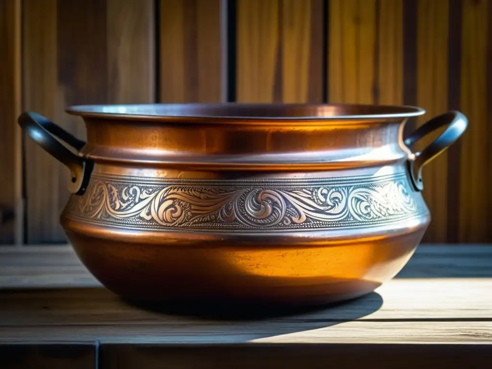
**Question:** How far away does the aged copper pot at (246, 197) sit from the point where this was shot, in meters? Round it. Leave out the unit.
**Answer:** 0.78

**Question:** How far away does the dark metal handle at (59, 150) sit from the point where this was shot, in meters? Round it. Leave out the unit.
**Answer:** 0.86

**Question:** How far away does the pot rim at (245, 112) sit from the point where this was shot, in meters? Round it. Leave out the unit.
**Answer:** 1.03

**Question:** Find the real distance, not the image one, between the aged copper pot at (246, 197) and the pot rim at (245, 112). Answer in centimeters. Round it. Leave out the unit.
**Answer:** 26

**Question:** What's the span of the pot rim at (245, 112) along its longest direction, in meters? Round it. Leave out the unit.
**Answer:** 0.32

